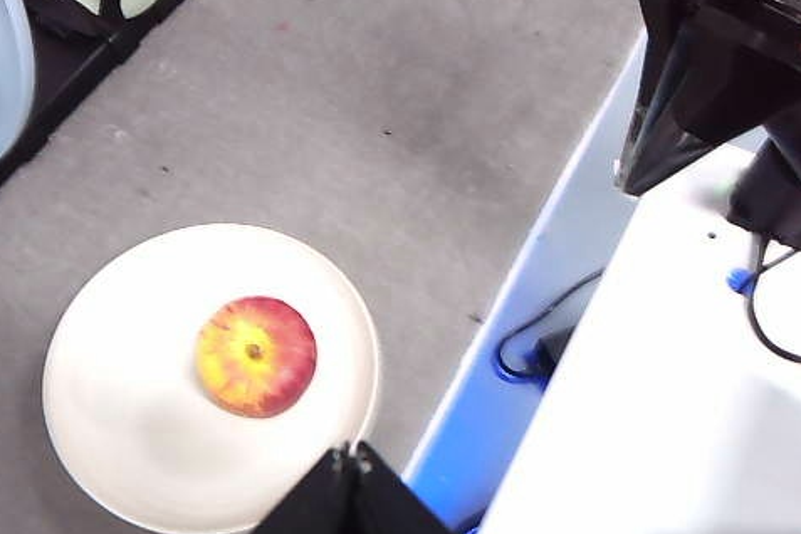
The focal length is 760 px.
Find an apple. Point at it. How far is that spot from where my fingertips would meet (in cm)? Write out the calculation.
Where the fingertips would meet: pixel (349, 467), depth ≈ 13.3 cm
Apple: pixel (257, 345), depth ≈ 47.5 cm
Ahead = object depth − fingertip depth = 47.5 − 13.3 = 34.2 cm
Right of the fingertips ≈ -5.7 cm
Down from the fingertips ≈ -0.7 cm
Total distance = √(ahead² + right² + down²) = √(34.2² + (-5.7)² + (-0.7)²) = 34.7 cm
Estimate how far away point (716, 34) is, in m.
0.28
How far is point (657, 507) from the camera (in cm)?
44.0
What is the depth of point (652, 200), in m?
0.53
